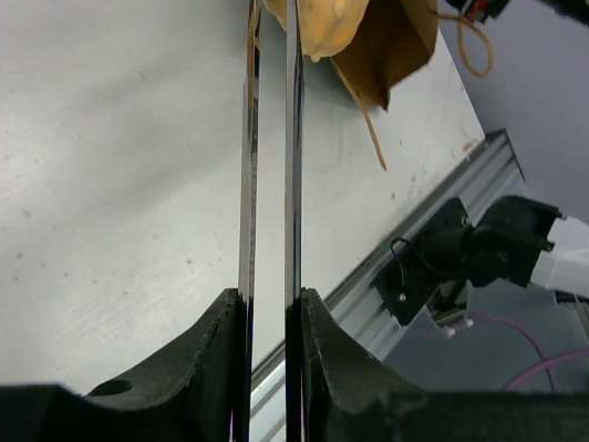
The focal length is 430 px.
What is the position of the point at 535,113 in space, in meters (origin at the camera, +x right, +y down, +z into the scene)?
(0.374, -0.167, 0.659)

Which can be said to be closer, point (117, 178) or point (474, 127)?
point (117, 178)

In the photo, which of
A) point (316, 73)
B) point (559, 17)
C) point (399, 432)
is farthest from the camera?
point (559, 17)

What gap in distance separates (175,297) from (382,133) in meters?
0.320

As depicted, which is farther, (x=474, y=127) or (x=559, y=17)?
(x=474, y=127)

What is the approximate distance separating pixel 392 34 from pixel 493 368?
0.474 m

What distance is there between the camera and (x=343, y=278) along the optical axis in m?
0.469

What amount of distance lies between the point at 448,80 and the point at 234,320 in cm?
62.3

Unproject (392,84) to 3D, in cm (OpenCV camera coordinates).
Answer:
(10.8, -15.0, 47.1)

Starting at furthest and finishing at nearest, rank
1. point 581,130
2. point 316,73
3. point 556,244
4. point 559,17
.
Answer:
point 581,130
point 559,17
point 316,73
point 556,244

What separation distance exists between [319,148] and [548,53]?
395 millimetres

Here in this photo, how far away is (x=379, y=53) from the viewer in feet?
1.535

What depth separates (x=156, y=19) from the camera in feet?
1.228

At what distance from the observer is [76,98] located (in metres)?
0.329

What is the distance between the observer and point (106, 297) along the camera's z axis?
1.071 feet

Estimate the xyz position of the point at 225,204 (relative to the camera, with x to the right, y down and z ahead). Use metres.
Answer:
(-0.063, -0.015, 0.394)

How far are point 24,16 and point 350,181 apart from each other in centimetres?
33.2

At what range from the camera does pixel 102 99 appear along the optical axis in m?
0.340

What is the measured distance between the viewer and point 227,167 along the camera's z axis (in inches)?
15.73

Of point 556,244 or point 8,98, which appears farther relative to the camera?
point 556,244

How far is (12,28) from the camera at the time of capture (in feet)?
1.014

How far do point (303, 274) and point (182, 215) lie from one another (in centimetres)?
13.8

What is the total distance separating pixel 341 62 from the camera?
46.1 cm
